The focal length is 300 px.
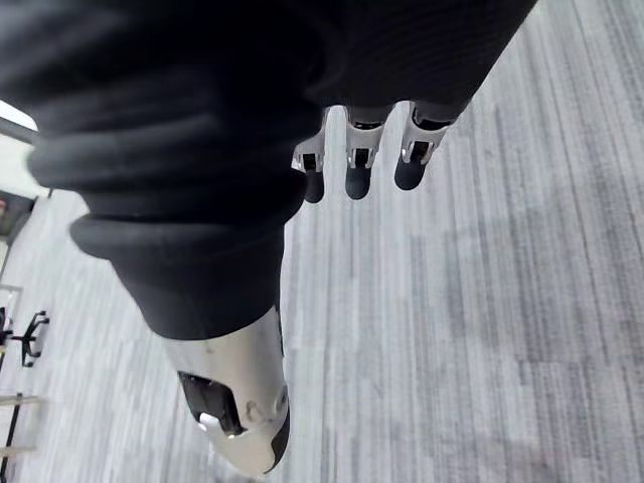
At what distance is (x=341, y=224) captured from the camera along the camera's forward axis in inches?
30.01

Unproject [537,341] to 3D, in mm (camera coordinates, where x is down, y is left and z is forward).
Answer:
(133, -338, 456)

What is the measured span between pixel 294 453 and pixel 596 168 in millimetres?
785

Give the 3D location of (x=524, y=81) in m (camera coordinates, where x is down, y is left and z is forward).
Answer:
(-0.321, -0.391, 0.559)

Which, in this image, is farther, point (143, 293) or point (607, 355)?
point (607, 355)

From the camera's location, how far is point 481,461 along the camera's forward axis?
0.46 meters

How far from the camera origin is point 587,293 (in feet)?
1.42

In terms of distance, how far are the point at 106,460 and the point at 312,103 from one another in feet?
5.67

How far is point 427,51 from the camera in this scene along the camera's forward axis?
62 millimetres

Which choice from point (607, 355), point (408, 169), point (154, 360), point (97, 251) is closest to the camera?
point (97, 251)

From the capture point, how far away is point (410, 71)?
0.07 m

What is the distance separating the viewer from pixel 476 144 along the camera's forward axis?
59.0 cm

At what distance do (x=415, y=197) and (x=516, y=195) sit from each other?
18.4cm

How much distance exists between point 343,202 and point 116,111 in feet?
2.46

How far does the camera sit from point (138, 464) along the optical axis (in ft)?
3.56

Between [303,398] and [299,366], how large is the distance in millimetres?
71

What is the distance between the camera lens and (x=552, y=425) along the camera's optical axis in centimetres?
42.1

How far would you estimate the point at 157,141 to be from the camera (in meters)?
0.04

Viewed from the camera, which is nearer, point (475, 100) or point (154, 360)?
point (475, 100)

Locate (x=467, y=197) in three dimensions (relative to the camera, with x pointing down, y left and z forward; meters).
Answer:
(-0.106, -0.291, 0.576)

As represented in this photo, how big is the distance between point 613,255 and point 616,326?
0.328ft

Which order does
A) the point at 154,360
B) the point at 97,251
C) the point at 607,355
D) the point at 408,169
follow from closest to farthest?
the point at 97,251 < the point at 408,169 < the point at 607,355 < the point at 154,360

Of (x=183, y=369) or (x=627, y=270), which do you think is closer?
(x=183, y=369)
